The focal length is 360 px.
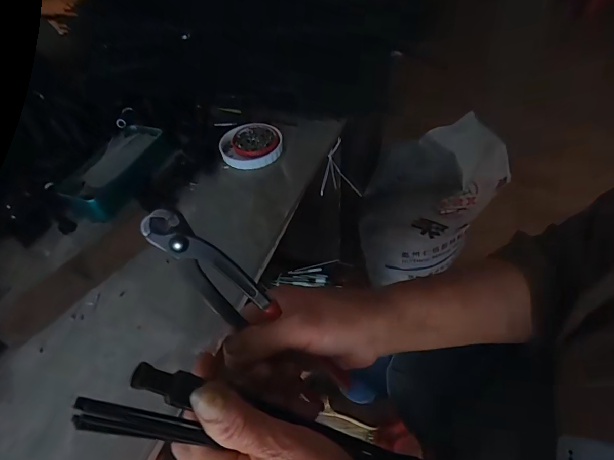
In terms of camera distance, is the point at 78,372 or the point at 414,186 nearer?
the point at 78,372

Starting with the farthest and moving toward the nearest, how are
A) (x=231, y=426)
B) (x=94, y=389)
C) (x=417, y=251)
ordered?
1. (x=417, y=251)
2. (x=94, y=389)
3. (x=231, y=426)

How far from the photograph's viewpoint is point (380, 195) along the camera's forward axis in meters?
1.097

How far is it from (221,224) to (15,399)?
0.813 feet

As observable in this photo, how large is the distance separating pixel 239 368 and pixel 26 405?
221 mm

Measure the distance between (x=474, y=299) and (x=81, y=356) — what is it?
354 mm

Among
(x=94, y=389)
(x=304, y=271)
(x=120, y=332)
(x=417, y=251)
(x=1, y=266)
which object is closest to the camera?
(x=94, y=389)

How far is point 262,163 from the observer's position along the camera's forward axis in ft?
1.633

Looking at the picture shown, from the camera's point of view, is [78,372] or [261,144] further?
[261,144]

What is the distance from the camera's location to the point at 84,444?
0.289 m

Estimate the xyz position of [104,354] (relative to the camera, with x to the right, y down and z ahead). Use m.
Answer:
(-0.190, 0.118, 0.339)

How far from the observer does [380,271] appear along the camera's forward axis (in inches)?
45.53

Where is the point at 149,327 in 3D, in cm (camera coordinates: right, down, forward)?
(-15.5, 9.5, 35.4)

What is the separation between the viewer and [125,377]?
1.069ft

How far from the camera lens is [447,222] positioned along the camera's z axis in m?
0.912

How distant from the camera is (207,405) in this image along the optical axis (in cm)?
18.5

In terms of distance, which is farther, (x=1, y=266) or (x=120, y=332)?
(x=1, y=266)

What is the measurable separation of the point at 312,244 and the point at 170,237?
93.7 centimetres

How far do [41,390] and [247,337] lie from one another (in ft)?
0.727

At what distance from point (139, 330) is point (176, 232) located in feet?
0.562

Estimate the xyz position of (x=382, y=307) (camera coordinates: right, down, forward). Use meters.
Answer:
(0.054, 0.055, 0.255)

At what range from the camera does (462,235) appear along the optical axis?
1069 millimetres

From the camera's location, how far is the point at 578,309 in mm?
229
